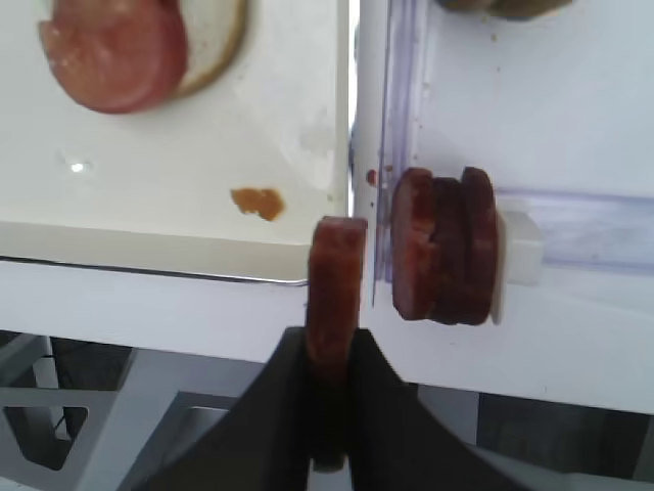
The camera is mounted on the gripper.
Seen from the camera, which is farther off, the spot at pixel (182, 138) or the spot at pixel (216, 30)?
I think the spot at pixel (182, 138).
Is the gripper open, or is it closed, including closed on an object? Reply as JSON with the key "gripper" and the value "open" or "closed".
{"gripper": "closed"}
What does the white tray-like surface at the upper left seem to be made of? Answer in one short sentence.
It seems to be made of smooth plastic.
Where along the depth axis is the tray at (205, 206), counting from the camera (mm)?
The camera is 244 mm from the tray at (205, 206).
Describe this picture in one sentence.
A dark gripper holds a reddish-brown slice of what looks like food over a white work area, with more reddish-brown slices standing together on the right and a round, bread-like piece with a reddish topping at the upper left.
